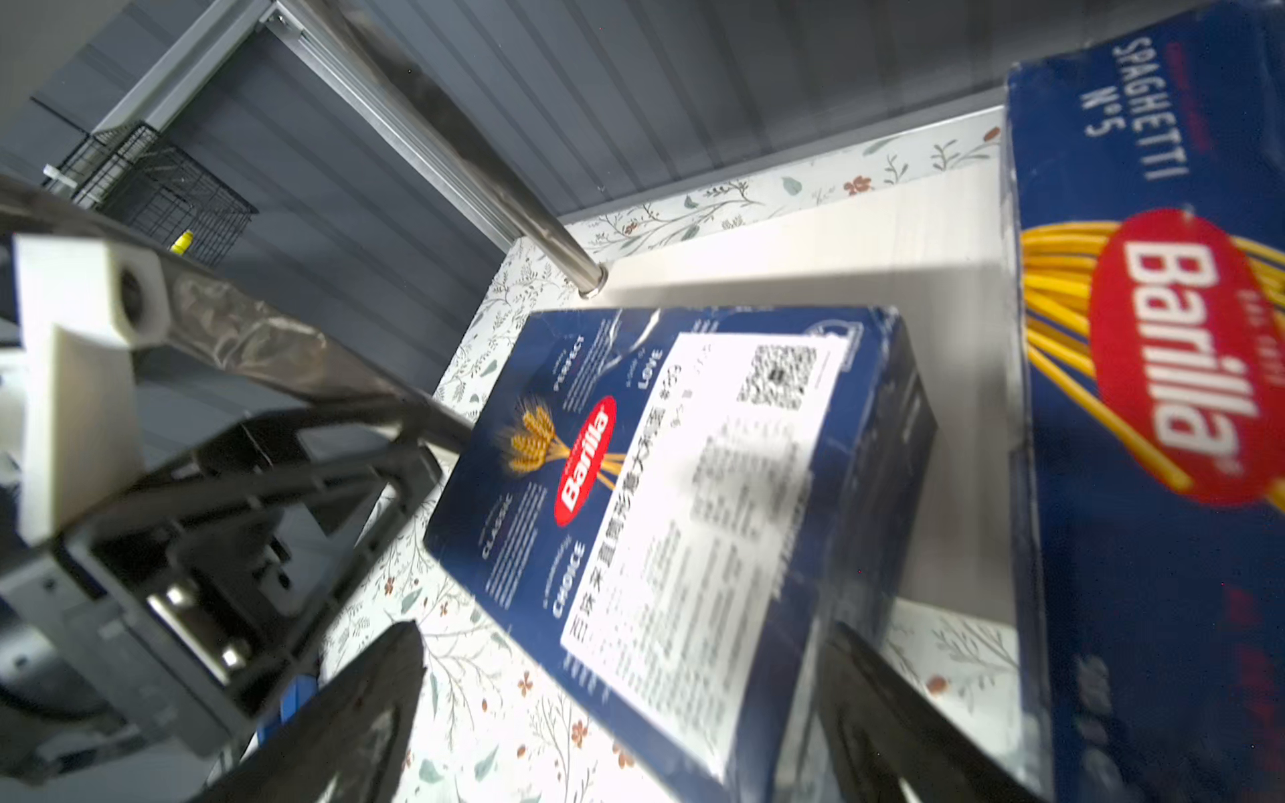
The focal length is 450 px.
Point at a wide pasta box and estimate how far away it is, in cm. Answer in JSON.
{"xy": [675, 511], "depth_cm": 14.4}
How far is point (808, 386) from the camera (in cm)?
13.4
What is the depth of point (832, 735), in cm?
8.8
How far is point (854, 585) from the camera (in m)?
0.128
